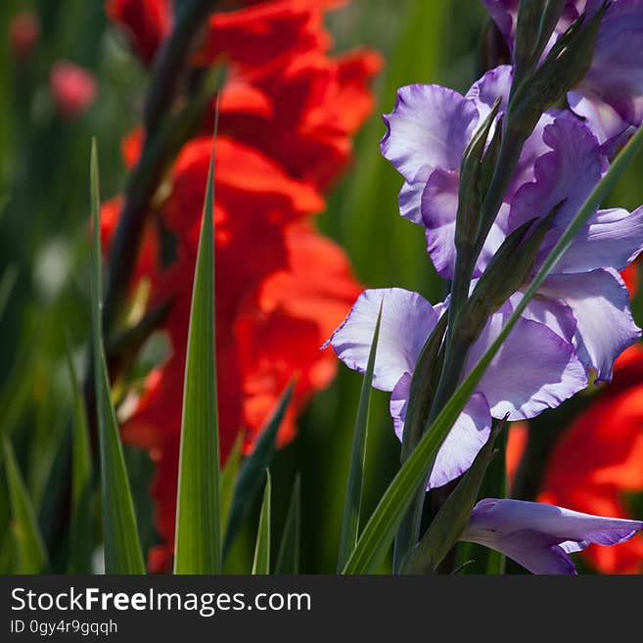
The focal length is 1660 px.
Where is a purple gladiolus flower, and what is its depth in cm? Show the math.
Position in the image: (528, 196)
Opposite edges: (402, 90), (637, 328)
Span in the image = √((637 − 402)² + (328 − 90)²) = 334 px
Real span ≈ 11.3 cm
Depth = focal length × real span ÷ span in the image = 1660 × 11.3 ÷ 334 = 56.2 cm
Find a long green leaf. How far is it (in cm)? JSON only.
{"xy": [461, 394], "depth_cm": 50.6}
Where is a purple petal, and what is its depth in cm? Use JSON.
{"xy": [541, 531], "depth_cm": 55.7}
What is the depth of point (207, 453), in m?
0.586
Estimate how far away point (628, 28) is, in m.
0.554
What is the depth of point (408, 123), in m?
0.564
